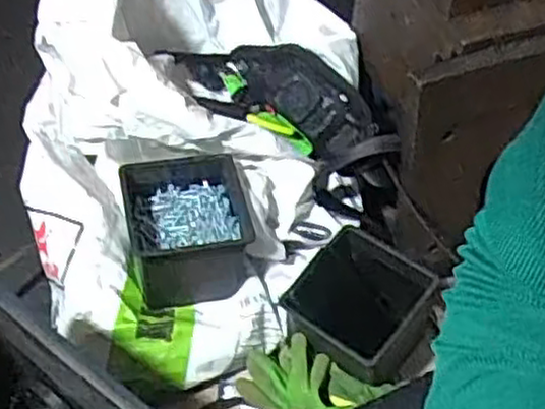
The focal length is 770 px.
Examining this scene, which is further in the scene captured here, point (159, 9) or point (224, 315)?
point (159, 9)

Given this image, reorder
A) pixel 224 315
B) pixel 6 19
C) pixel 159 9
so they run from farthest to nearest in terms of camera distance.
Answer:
pixel 6 19 → pixel 159 9 → pixel 224 315

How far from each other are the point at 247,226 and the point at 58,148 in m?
0.270

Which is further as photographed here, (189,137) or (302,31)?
(302,31)

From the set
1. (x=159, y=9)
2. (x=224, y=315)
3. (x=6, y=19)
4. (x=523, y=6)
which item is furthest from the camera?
(x=6, y=19)

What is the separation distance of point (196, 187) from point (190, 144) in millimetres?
51

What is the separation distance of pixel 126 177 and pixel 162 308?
0.526ft

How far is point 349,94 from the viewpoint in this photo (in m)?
0.886

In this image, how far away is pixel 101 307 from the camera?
0.857 metres

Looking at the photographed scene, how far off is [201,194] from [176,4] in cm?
29.1

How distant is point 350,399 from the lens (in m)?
0.837

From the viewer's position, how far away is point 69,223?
0.889 meters

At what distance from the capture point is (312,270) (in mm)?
858

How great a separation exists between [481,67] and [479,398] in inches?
19.23

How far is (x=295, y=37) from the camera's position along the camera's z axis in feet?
3.433

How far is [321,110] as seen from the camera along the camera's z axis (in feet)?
2.887

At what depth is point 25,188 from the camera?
921mm

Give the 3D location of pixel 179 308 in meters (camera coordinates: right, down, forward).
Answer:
(-0.106, 0.119, 0.881)

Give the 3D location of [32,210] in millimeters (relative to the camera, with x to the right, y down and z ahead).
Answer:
(-282, 7, 901)

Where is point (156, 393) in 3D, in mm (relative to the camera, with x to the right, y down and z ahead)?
(-129, 208, 851)

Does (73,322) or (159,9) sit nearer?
(73,322)

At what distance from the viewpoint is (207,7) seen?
1036 millimetres
